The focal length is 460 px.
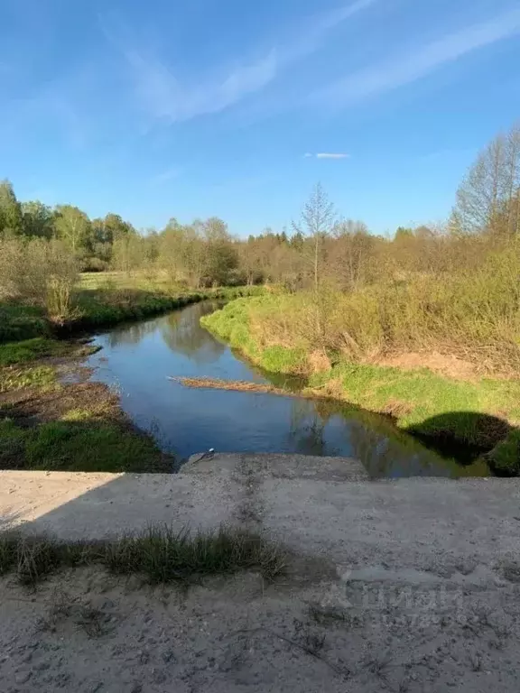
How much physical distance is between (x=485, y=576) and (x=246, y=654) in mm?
2277

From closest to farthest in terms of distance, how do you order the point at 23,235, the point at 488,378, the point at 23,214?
the point at 488,378
the point at 23,235
the point at 23,214

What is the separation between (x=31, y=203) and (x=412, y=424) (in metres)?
60.2

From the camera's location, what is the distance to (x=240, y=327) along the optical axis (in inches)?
886

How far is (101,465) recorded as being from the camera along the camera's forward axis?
7.93 meters

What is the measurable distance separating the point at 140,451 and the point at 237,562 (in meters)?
5.10

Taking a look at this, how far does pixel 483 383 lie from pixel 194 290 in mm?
36695

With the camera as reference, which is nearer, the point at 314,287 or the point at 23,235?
the point at 314,287

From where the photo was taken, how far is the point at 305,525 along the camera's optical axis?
4945mm

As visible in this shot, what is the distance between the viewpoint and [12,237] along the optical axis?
3041 centimetres

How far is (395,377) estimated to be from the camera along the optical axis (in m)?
12.7

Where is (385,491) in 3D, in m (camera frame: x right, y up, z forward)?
(1.65, -1.90, 6.01)

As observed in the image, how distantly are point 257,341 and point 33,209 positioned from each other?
4942 cm

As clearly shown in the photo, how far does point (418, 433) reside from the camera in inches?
414

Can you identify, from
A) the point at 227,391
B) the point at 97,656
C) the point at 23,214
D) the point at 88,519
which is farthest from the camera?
the point at 23,214

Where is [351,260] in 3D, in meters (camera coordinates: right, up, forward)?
(4.09, 3.85, 20.47)

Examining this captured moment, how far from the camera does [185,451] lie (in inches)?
372

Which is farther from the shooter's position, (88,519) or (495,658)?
(88,519)

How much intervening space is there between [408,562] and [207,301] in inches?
1530

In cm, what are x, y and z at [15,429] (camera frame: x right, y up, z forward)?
(-494, -167, 927)

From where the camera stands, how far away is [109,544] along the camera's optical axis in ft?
13.8

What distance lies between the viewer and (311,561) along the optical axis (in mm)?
4176

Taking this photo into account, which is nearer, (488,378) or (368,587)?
(368,587)
